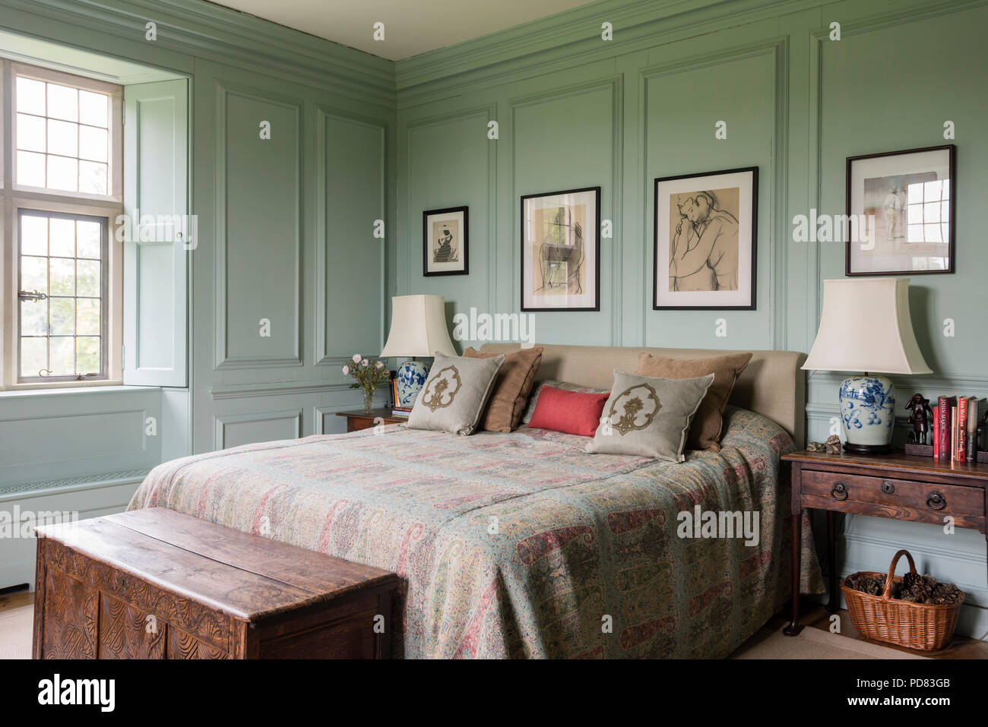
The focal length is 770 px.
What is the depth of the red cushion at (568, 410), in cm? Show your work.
Endpoints: (535, 405), (601, 415)
True size ≈ 30.6 cm
Apparent size = √((601 - 535)² + (415 - 405)²) = 67 px
Depth = focal length · true size / apparent size = 770 · 30.6 / 67 = 351.7 cm
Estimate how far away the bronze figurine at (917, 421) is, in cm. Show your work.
Endpoints: (916, 392), (922, 444)
True size ≈ 20.6 cm
Apparent size = √((922 - 916)² + (444 - 392)²) = 52 px
Depth = focal length · true size / apparent size = 770 · 20.6 / 52 = 305.0 cm
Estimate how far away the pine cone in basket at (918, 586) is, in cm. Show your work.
Endpoints: (899, 584), (933, 591)
True size ≈ 13.3 cm
Apparent size = √((933 - 899)² + (591 - 584)²) = 35 px
Depth = focal length · true size / apparent size = 770 · 13.3 / 35 = 292.6 cm
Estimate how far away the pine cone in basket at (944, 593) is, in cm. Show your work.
Endpoints: (931, 593), (964, 595)
True size ≈ 12.4 cm
Apparent size = √((964 - 931)² + (595 - 593)²) = 33 px
Depth = focal length · true size / apparent size = 770 · 12.4 / 33 = 289.3 cm
